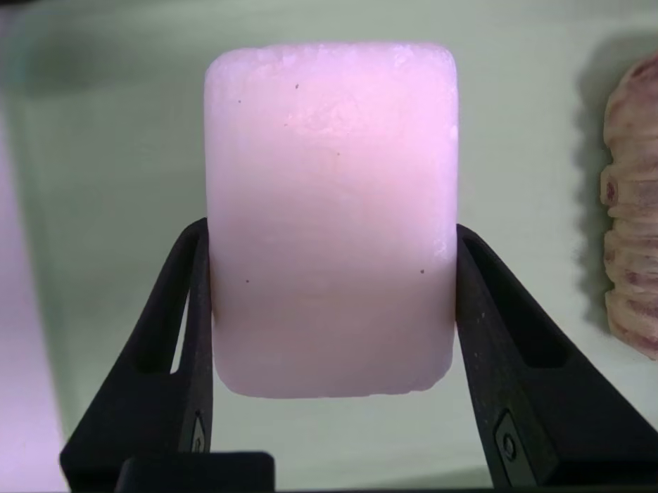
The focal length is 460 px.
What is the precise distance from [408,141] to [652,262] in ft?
0.534

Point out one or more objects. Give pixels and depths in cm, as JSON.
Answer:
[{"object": "white soap bar", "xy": [331, 216], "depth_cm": 11.3}]

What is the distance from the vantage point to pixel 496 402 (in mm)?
95

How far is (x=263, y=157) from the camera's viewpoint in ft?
0.362

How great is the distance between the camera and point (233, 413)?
0.227m

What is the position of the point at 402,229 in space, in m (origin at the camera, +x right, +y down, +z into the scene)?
(0.018, -0.004, 0.115)

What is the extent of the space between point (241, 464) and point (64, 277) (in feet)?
0.633

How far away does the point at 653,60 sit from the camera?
0.694 ft

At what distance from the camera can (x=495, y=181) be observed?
234mm

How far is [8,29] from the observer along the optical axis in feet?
0.685

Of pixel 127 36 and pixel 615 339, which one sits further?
pixel 615 339

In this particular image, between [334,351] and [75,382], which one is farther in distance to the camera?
[75,382]

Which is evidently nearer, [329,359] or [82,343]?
[329,359]

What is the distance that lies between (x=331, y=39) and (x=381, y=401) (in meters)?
0.183

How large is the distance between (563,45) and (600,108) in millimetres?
37

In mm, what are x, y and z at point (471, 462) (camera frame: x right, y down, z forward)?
(73, 112, 240)

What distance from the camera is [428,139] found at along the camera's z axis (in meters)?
0.112

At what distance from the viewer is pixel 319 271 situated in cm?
11.5
